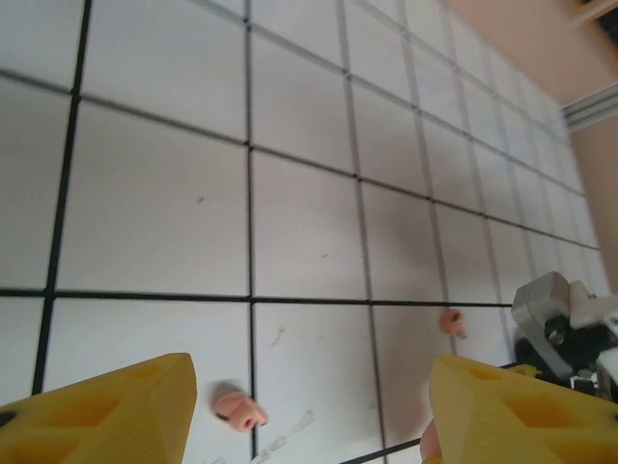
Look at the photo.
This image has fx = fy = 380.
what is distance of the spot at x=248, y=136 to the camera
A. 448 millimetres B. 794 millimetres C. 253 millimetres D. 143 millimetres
C.
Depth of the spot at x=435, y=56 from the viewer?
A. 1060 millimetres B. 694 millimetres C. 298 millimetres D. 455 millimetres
D.
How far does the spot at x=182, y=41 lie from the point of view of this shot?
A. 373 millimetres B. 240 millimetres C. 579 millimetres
B.
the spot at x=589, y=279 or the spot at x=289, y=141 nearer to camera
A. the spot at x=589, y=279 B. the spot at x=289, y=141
B.
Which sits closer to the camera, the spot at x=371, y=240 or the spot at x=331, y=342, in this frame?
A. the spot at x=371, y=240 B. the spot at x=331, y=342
B.
